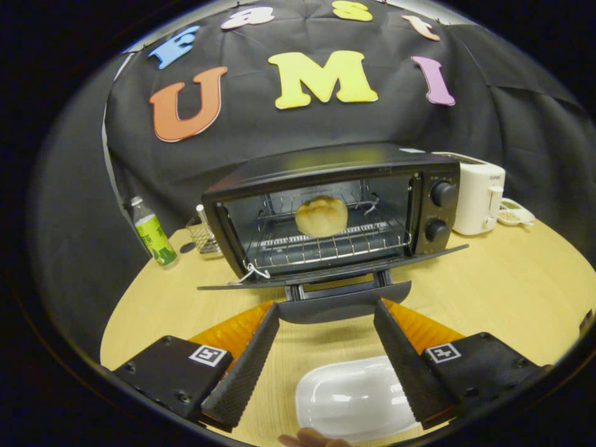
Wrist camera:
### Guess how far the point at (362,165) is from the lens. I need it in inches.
That's 7.9 in.

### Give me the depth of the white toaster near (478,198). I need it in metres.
About 0.252 m.

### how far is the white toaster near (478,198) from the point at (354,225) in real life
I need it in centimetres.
25.7 cm or so.

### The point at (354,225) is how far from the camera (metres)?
Looks like 0.351 m.

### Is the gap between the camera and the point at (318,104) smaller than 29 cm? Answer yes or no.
No

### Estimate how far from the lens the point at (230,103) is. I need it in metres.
0.503 m.

